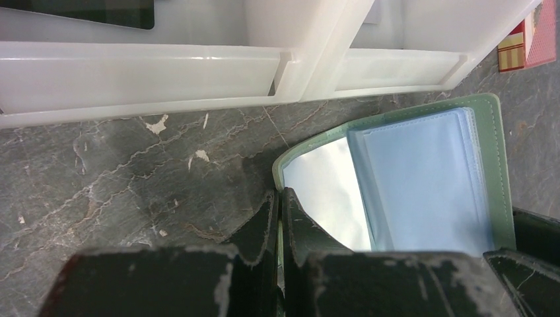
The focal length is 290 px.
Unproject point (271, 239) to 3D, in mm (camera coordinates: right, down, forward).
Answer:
(-4, 24, 84)

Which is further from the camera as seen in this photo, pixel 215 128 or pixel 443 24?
pixel 443 24

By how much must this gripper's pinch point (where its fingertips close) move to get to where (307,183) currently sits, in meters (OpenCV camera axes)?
(0.016, -0.004, 0.023)

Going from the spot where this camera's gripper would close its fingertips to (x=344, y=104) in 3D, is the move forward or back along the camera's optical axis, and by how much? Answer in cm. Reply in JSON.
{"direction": "forward", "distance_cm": 3.6}

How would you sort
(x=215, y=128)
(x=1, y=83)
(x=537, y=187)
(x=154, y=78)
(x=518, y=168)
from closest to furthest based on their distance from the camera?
(x=1, y=83)
(x=154, y=78)
(x=215, y=128)
(x=518, y=168)
(x=537, y=187)

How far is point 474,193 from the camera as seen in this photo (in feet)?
0.52

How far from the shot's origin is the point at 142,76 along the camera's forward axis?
0.323 ft

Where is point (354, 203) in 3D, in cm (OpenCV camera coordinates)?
(4.7, 2.9, 19.0)

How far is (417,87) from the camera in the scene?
0.561 feet

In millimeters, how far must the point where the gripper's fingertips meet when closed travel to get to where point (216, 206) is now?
34

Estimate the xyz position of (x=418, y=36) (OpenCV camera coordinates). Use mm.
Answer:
(92, -85, 195)

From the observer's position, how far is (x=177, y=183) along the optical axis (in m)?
0.14

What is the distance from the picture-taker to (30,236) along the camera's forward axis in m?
0.11

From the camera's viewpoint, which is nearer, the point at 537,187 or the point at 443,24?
the point at 443,24

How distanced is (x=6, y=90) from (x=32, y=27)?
4.6 centimetres

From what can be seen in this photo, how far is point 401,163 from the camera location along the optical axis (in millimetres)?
169

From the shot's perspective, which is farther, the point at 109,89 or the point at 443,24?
the point at 443,24

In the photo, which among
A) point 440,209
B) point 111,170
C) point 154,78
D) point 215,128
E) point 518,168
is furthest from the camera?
point 518,168

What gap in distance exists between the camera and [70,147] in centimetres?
11.8

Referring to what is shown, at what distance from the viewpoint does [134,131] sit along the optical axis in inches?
5.08

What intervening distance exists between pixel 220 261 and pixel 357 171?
16.1 centimetres

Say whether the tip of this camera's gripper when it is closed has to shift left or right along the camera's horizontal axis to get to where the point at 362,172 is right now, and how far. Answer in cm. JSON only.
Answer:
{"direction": "right", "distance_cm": 5.2}

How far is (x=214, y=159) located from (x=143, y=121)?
3.8cm

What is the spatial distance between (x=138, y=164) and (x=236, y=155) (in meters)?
0.05

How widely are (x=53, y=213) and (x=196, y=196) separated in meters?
0.06

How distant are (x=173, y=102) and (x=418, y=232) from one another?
0.515 ft

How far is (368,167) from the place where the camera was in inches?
7.02
